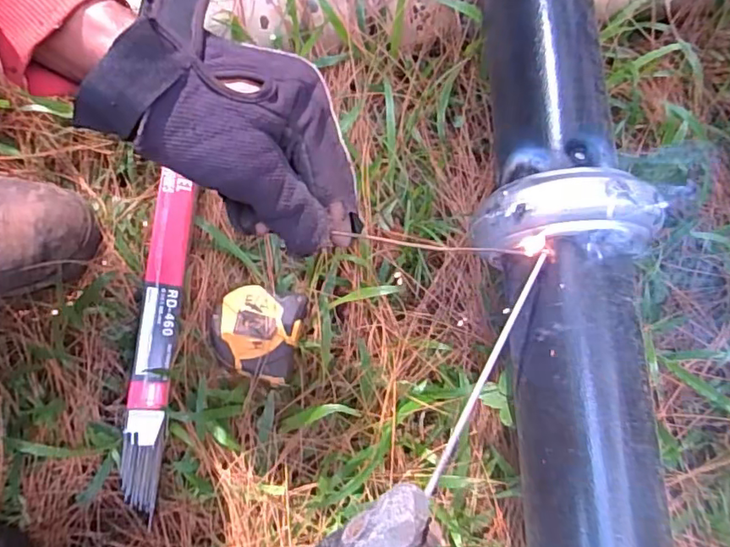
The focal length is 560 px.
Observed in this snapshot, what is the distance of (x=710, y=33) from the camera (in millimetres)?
616

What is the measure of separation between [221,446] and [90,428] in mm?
110

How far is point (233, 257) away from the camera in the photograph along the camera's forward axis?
0.528 meters

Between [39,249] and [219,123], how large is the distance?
297 mm

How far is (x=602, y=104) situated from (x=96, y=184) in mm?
455

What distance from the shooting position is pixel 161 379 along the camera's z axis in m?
0.467

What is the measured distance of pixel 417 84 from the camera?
1.821ft

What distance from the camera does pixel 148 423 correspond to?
0.455 metres

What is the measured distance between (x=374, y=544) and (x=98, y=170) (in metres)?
0.477

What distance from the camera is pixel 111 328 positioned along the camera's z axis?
0.490 meters

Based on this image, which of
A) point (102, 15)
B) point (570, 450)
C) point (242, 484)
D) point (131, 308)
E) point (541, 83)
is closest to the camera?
point (102, 15)

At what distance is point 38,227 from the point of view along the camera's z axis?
1.562 ft

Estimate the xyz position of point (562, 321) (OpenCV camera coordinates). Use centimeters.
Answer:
(12.5, 3.1, 35.6)

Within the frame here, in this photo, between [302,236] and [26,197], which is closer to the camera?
[302,236]

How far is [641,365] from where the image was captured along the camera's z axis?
35.1 cm

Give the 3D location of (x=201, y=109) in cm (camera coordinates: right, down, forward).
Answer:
(-7.8, -7.9, 26.7)

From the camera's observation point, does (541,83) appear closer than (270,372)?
Yes

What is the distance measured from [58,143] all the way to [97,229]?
0.312 ft

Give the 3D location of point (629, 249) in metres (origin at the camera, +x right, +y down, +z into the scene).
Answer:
(0.173, -0.016, 0.367)

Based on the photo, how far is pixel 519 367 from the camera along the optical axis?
0.378m

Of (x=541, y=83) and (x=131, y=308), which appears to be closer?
(x=541, y=83)

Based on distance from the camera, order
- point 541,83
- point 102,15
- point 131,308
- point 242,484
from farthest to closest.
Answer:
point 131,308, point 242,484, point 541,83, point 102,15

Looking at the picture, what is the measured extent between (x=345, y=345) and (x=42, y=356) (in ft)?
0.805
